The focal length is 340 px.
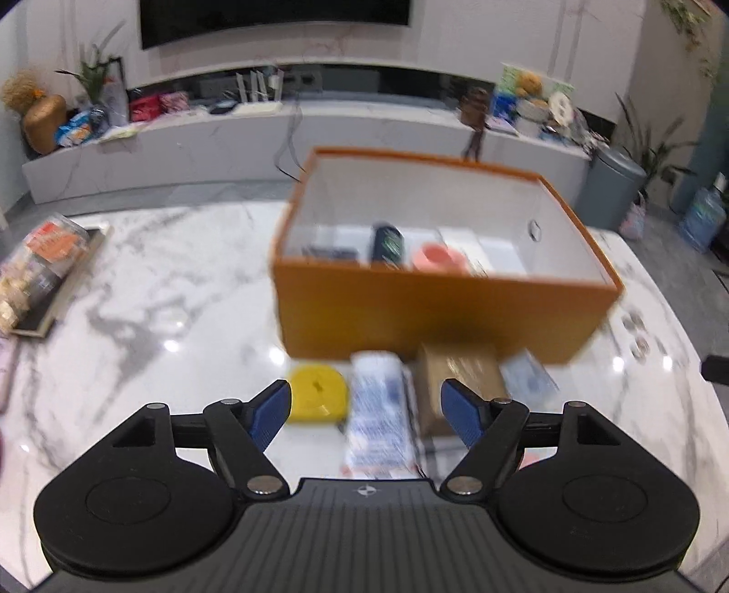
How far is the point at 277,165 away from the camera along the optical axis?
129.9 centimetres

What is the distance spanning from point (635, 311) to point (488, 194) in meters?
0.280

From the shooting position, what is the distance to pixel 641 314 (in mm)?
373

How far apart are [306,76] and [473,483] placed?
1.556m

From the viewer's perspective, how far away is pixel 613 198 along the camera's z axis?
1089mm

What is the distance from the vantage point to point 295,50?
3.730ft

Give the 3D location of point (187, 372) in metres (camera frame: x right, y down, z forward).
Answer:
(-0.164, 0.063, 0.281)

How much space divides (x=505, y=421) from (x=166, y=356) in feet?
1.019

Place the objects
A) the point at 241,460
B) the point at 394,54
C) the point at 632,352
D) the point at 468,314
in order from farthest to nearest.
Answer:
the point at 394,54 > the point at 632,352 > the point at 468,314 > the point at 241,460

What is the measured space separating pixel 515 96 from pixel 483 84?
158mm

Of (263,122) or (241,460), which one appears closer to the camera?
(241,460)

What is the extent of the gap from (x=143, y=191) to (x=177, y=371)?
1.471m

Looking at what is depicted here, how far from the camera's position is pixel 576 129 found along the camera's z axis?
1.242 meters

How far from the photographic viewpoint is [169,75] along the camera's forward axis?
115.4 cm

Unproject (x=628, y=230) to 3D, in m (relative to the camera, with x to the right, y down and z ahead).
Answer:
(1.289, -0.365, 1.264)

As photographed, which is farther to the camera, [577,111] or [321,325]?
[577,111]

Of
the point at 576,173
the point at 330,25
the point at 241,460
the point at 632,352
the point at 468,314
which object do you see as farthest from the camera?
the point at 576,173

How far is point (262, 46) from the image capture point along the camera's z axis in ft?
3.635

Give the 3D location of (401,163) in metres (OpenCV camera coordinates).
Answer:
(0.042, -0.164, 0.369)

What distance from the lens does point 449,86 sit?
1301mm

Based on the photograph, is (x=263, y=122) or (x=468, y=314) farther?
(x=263, y=122)

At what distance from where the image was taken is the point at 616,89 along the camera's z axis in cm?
108.5

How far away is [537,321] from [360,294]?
0.481 ft
